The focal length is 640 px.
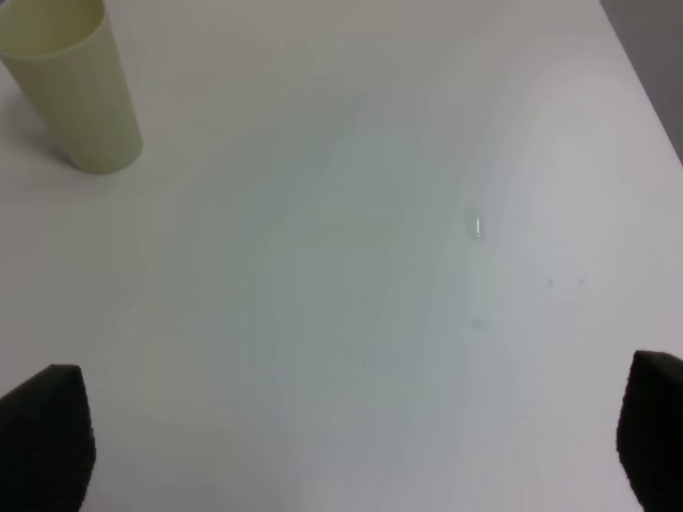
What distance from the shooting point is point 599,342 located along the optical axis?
16.84 inches

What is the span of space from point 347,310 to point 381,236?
72 millimetres

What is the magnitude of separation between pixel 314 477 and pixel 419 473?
6.1cm

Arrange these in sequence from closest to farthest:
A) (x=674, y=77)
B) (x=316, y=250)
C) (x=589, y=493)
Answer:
(x=589, y=493), (x=316, y=250), (x=674, y=77)

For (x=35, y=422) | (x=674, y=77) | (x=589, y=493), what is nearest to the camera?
(x=35, y=422)

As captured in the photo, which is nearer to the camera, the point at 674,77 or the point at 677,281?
the point at 677,281

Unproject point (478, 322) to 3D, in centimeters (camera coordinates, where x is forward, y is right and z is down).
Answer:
(43.8, 9.5, 4.3)

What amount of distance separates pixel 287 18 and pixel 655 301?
44.2 centimetres

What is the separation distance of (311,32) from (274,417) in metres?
0.411

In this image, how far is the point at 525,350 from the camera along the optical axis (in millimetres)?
424

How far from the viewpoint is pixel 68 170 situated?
525 millimetres

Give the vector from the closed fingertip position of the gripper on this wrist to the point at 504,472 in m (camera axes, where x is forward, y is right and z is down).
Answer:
(0.256, 0.091, 0.092)

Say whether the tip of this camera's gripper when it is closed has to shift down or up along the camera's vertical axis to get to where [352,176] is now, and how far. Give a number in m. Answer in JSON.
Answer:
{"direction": "up", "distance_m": 0.099}

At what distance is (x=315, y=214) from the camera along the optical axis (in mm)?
498

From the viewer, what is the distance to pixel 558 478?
373mm

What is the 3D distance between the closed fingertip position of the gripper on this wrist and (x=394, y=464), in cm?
27.5

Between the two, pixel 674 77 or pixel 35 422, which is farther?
pixel 674 77

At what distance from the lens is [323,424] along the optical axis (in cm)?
39.4

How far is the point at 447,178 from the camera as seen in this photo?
1.712 feet

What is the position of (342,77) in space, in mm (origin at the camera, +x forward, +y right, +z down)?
(604, 3, -171)

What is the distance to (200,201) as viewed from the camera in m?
0.507

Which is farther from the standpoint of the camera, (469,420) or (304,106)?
(304,106)

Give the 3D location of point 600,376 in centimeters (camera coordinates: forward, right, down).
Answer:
(41.3, 16.6, 7.4)

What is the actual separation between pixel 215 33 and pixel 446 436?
461mm

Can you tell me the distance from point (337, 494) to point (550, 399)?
0.473 ft

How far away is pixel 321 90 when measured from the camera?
1.941 feet

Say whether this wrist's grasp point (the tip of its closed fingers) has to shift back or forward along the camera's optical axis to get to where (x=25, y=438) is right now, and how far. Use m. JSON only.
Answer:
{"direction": "back", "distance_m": 0.024}
